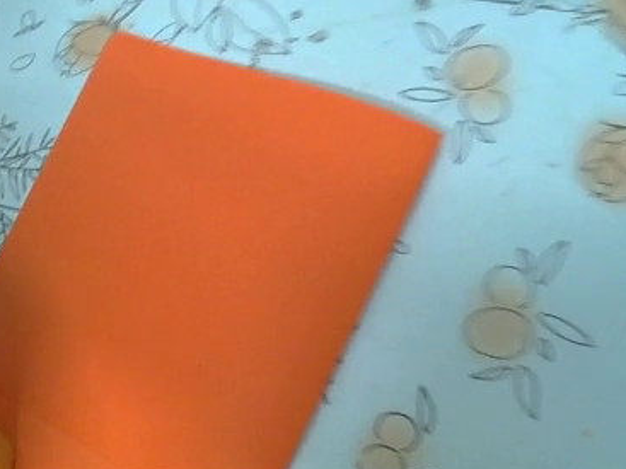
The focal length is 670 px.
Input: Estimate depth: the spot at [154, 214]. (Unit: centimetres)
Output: Approximately 16.9 centimetres
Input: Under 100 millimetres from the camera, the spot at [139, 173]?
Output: No
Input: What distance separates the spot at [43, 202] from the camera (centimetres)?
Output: Approximately 17.7 centimetres
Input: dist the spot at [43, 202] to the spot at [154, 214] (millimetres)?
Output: Approximately 34 millimetres
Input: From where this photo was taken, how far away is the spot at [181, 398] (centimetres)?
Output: Approximately 15.3 centimetres
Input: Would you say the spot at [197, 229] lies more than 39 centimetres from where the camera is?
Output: No
